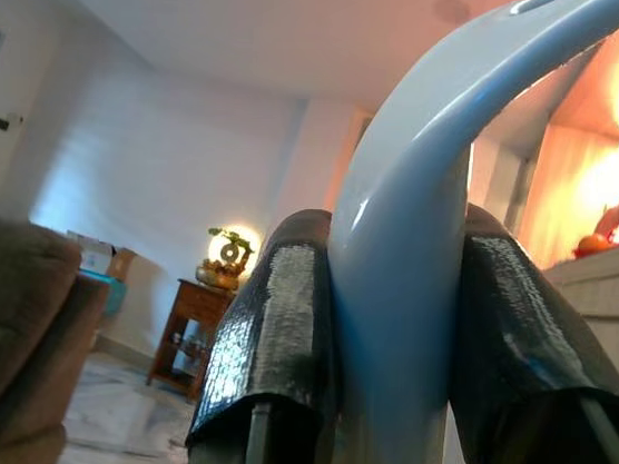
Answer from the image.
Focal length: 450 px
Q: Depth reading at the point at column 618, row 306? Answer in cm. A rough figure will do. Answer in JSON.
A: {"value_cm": 86}
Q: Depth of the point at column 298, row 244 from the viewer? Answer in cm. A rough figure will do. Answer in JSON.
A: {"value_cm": 7}
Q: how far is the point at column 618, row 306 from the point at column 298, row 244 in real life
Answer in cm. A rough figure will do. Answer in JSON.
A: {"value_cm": 100}
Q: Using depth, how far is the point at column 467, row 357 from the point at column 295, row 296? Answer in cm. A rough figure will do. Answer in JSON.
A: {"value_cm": 3}
